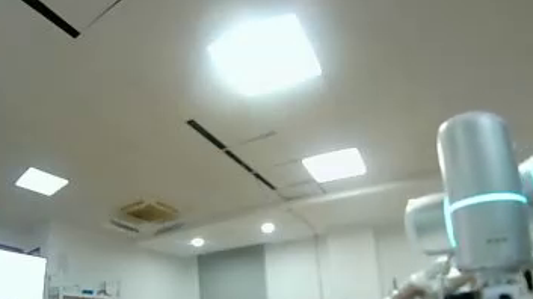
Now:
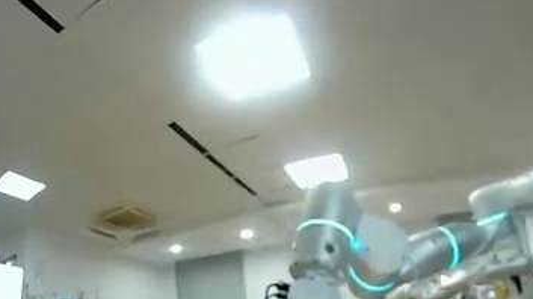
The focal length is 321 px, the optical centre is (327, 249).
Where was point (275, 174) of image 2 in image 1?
[293, 169]
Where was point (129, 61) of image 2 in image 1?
[145, 62]
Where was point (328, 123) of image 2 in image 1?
[342, 118]
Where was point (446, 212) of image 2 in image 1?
hidden
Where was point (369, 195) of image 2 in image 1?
[387, 189]
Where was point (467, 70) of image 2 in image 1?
[477, 64]
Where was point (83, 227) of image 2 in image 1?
[106, 220]
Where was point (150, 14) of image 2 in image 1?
[162, 18]
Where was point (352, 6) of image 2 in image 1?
[358, 4]
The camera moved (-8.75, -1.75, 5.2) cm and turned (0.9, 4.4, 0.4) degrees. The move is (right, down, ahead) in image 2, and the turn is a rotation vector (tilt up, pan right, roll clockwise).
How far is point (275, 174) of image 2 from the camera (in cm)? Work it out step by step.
Match in image 1: (293, 169)
Lens distortion: small
Corrected for the turn = (293, 169) rotated by (-0.9, -4.4, -0.4) degrees = (267, 174)
Parallax in x = 267 − 275 = -8 px, too small to triangulate
Depth by eye ≈ 342.5 cm
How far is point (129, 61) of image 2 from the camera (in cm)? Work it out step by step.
Match in image 1: (145, 62)
Lens distortion: too large to triangulate
Depth by eye ≈ 150.2 cm
